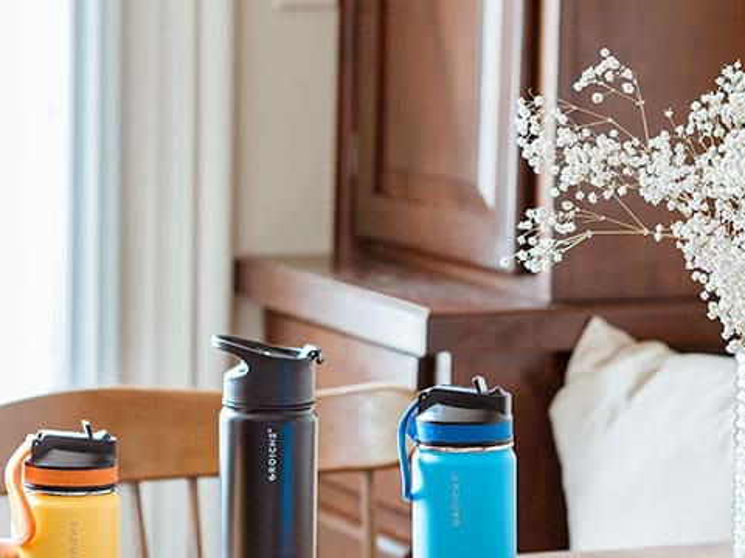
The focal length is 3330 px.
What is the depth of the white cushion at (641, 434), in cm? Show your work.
Endpoints: (597, 317), (597, 551)
Real size: about 24.0 cm
Size in pixels = 551 - 317 = 234 px
Depth = focal length * real size / size in pixels = 3330 * 24.0 / 234 = 341.5 cm
